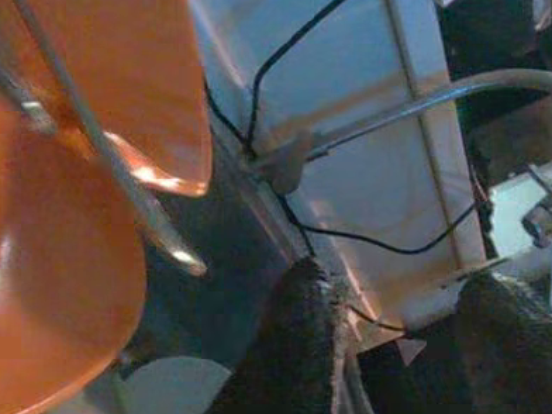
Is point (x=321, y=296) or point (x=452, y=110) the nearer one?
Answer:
point (x=321, y=296)
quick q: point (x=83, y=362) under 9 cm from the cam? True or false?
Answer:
False
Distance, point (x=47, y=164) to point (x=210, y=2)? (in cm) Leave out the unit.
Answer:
32
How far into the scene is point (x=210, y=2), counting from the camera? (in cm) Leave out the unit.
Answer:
51
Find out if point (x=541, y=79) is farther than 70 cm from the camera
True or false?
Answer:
False
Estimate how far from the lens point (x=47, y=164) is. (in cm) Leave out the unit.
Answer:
23
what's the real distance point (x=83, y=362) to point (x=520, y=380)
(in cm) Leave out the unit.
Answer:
15
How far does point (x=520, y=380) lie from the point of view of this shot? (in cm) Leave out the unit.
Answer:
7
